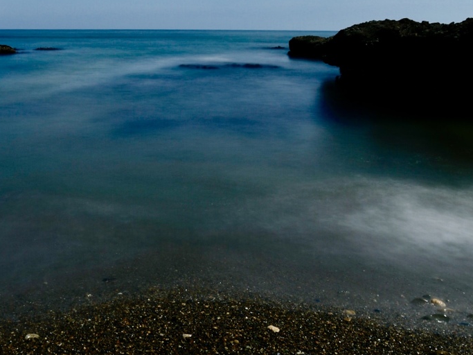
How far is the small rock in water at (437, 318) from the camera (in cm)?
574.6
